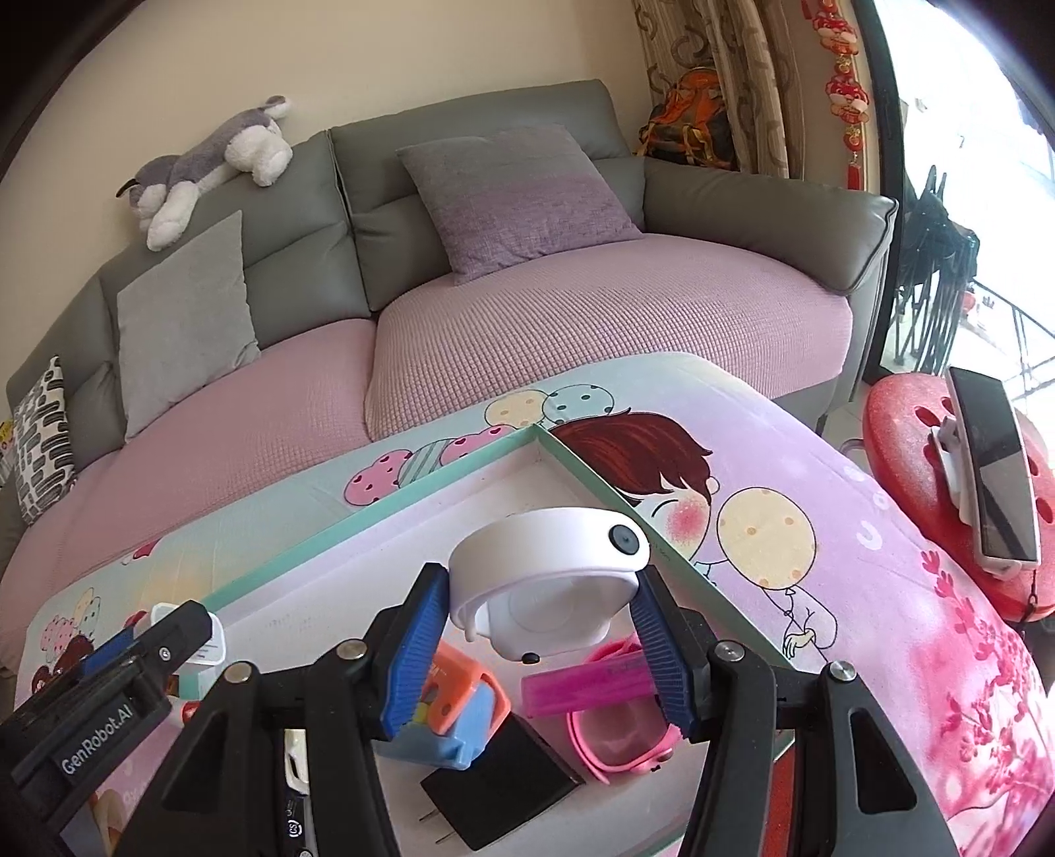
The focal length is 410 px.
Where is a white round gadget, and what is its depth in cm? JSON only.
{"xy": [529, 569], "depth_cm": 9.6}
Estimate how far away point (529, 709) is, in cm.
14.0
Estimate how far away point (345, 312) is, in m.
0.775
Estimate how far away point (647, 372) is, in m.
0.344
